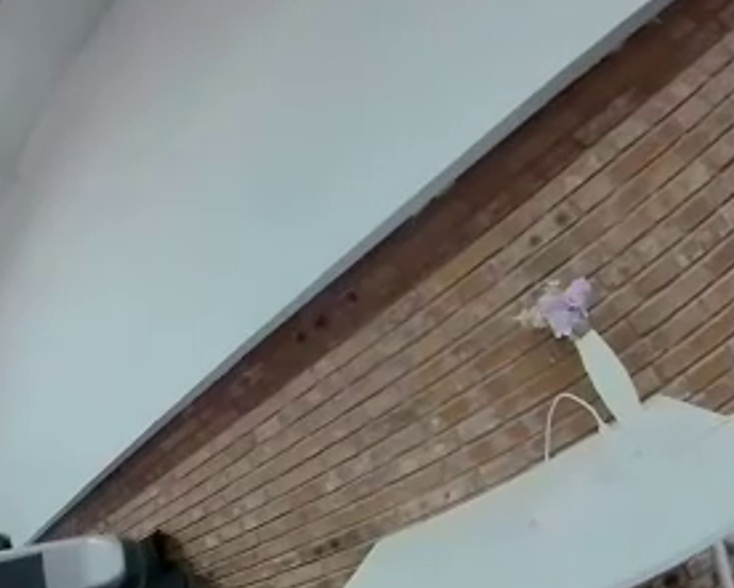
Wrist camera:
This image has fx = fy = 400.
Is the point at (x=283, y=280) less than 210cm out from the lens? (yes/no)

Yes.

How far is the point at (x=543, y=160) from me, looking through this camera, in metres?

Approximately 1.075m.

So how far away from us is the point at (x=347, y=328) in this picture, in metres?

Approximately 1.176m.

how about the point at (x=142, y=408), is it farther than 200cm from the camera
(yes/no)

No.

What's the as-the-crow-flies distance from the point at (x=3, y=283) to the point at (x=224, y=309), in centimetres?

Approximately 158.2cm.

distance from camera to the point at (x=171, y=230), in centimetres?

Approximately 123.4cm.

